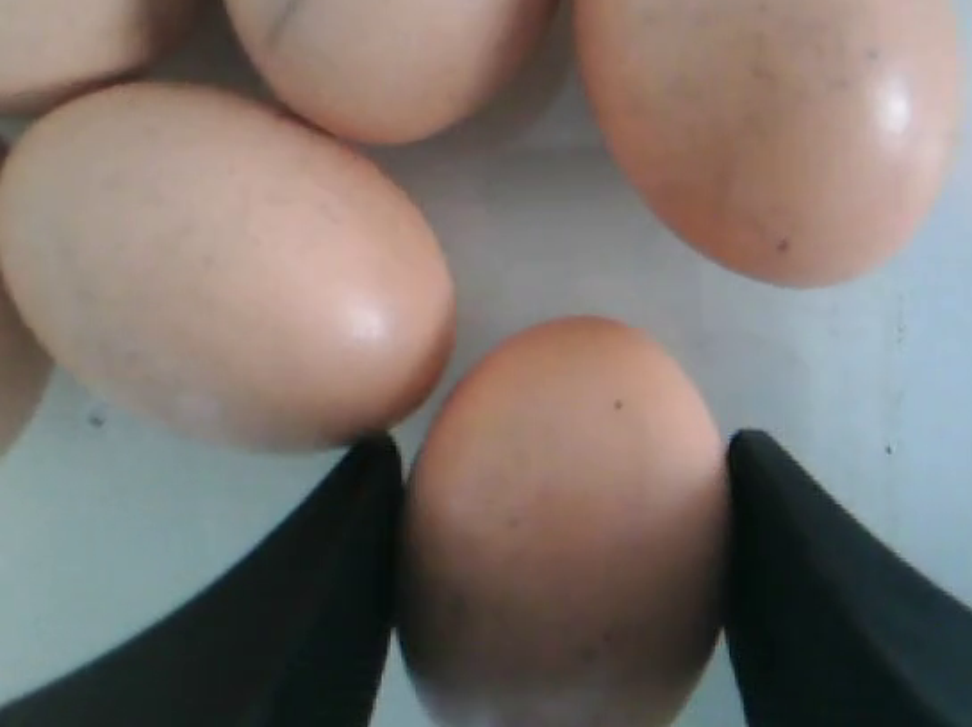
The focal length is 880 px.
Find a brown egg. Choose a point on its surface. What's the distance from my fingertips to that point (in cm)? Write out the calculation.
Where the fingertips would meet: at (564, 497), depth: about 12.0 cm
Brown egg: at (767, 22), depth: about 8.7 cm
Ahead = object depth - fingertip depth = 8.7 - 12.0 = -3.3 cm
Right of the fingertips: about 2.0 cm
Down from the fingertips: about -5.6 cm
Total distance = sqrt(ahead^2 + right^2 + down^2) = sqrt((-3.3)^2 + 2.0^2 + (-5.6)^2) = 6.8 cm
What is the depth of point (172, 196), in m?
0.10
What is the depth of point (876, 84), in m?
0.09
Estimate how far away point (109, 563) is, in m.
0.15
